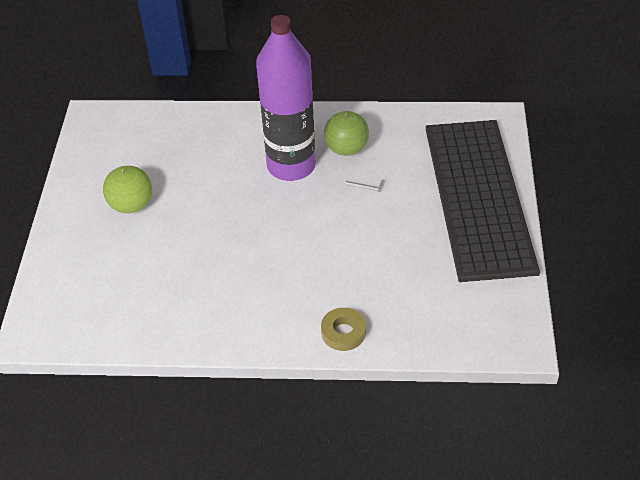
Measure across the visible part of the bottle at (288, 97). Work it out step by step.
Actual size ~ 8.5 cm
Endpoints: (260, 99), (312, 96)
Apparent size = sqrt((312 - 260)**2 + (99 - 96)**2) = 52 px
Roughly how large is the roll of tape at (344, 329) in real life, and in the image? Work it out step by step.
Actual size ~ 6.7 cm
Endpoints: (321, 329), (365, 329)
Apparent size = 365 - 321 = 44 px
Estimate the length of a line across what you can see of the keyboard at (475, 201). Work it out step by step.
Actual size ~ 13.0 cm
Endpoints: (443, 208), (516, 193)
Apparent size = sqrt((516 - 443)**2 + (208 - 193)**2) = 75 px
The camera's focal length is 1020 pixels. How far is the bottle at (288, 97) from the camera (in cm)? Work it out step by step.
Distance = focal length * actual size / apparent size = 1020 * 8.5 / 52 = 166.7 cm
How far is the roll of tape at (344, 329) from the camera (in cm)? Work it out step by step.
Distance = focal length * actual size / apparent size = 1020 * 6.7 / 44 = 155.3 cm
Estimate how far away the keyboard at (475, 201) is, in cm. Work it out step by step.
Distance = focal length * actual size / apparent size = 1020 * 13.0 / 75 = 176.8 cm
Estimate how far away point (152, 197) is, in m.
1.771
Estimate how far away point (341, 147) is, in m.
1.779
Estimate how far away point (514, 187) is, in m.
1.739
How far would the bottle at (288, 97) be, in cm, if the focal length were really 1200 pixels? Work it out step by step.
Distance = focal length * actual size / apparent size = 1200 * 8.5 / 52 = 196.2 cm
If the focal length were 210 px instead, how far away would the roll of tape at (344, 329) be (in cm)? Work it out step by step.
Distance = focal length * actual size / apparent size = 210 * 6.7 / 44 = 32.0 cm
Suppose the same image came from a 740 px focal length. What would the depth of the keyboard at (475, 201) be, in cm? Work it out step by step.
Distance = focal length * actual size / apparent size = 740 * 13.0 / 75 = 128.3 cm
